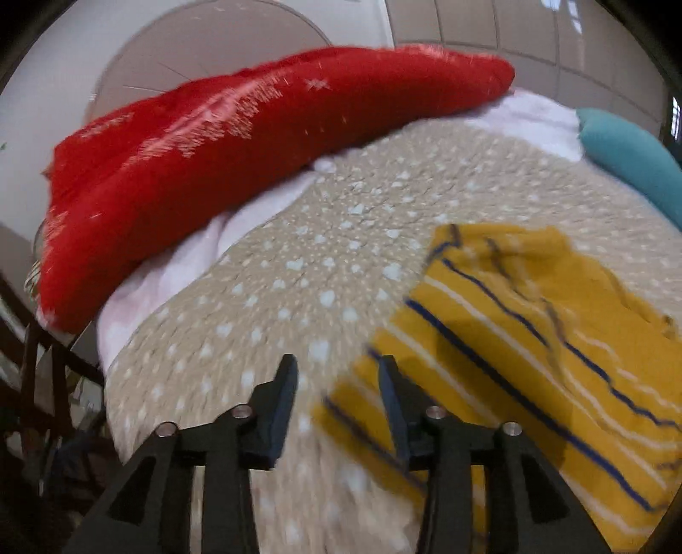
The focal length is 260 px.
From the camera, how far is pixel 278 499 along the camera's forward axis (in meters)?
0.129

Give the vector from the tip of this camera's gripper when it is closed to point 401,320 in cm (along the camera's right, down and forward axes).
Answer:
(3.8, -2.0, 2.9)

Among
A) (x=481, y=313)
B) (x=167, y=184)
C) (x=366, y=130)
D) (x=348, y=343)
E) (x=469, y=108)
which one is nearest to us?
(x=481, y=313)

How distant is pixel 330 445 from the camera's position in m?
0.150

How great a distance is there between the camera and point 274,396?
0.087 m

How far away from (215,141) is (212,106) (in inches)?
3.34

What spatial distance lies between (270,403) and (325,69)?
1.551 feet

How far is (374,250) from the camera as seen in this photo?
0.804 feet

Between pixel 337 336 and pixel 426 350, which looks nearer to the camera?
pixel 426 350

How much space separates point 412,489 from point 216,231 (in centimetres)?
35.7

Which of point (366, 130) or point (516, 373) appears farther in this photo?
point (366, 130)

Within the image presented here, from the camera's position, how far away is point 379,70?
334 mm

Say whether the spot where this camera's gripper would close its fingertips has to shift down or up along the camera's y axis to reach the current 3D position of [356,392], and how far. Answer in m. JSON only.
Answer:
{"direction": "down", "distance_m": 0.023}

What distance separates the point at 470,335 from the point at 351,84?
413 millimetres

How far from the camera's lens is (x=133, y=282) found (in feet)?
0.999

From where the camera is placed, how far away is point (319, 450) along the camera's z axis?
149 mm

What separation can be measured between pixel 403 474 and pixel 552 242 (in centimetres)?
20.2

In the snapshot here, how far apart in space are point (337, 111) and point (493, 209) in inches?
10.96

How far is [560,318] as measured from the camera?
0.136 metres

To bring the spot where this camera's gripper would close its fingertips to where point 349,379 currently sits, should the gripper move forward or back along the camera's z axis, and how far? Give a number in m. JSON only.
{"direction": "forward", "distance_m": 0.026}

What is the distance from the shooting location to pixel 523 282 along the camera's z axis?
0.156 m

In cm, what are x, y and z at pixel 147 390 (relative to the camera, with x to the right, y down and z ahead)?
(-17.6, 9.0, 18.3)

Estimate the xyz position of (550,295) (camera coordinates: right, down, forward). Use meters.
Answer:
(0.157, 0.002, 0.148)

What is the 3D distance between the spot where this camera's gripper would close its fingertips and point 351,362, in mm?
58

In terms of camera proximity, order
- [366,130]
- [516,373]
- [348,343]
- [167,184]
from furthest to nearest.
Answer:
1. [366,130]
2. [167,184]
3. [348,343]
4. [516,373]

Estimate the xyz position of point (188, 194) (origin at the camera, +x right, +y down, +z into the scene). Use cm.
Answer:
(-21.2, -14.1, 30.8)

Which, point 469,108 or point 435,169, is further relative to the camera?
point 469,108
